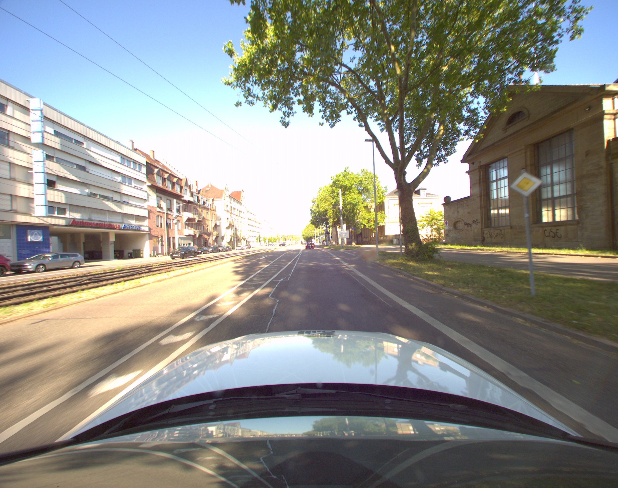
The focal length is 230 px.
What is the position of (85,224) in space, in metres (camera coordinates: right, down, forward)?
(-25.98, -2.05, 26.36)

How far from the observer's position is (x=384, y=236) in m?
44.2

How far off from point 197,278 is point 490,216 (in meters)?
22.5

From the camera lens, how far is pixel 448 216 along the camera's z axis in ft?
80.7

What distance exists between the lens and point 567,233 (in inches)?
528

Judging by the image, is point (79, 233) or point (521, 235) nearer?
point (521, 235)

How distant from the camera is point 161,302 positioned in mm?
6056

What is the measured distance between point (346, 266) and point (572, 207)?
13.5 meters

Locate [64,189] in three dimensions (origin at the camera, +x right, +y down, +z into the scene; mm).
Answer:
(-26574, -5610, 24689)

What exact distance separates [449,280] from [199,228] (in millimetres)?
57415

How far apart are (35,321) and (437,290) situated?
10.1m

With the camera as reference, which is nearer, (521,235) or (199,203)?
(521,235)

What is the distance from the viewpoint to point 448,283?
24.9 ft

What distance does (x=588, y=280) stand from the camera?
5925mm

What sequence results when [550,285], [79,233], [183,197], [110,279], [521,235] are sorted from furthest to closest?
[183,197] > [79,233] > [521,235] > [110,279] > [550,285]

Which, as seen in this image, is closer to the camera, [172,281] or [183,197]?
[172,281]

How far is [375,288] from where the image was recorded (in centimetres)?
767

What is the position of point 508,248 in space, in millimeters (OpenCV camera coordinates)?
(12676, 391, 15035)

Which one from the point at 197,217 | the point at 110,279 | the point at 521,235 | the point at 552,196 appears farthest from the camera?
the point at 197,217

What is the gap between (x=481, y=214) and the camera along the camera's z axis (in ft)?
65.0

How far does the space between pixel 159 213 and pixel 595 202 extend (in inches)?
1987

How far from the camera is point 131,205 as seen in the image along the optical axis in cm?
3426

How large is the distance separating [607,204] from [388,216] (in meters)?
36.9
